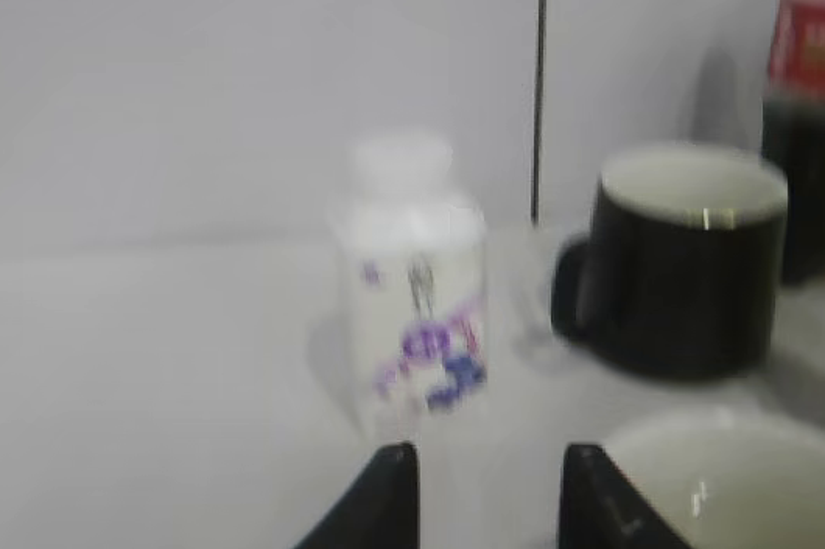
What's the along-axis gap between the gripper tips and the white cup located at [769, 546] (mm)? 66 mm ahead.
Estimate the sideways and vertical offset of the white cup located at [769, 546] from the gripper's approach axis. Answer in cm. The gripper should go 7.5 cm right and 5.8 cm down.
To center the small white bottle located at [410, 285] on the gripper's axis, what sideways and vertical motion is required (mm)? Go 26 mm left and 21 mm down.
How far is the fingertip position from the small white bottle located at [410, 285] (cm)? My estimate: 16.5 cm.
